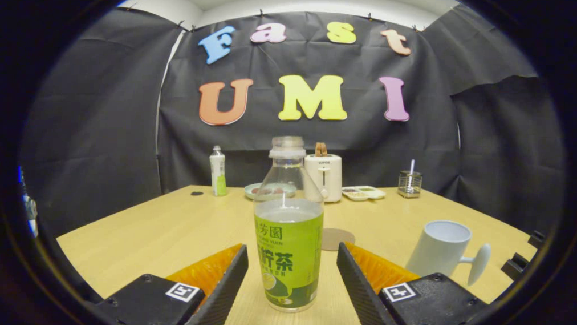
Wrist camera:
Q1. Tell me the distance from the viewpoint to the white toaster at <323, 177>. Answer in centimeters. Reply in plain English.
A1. About 56.6 cm from the camera.

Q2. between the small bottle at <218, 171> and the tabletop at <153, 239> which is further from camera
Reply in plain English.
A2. The small bottle is further.

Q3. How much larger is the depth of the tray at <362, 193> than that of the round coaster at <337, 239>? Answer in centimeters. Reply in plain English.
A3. About 30.2 cm further away.

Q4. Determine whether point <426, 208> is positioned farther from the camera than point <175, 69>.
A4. no

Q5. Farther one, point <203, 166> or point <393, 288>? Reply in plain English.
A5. Looks like point <203, 166>.

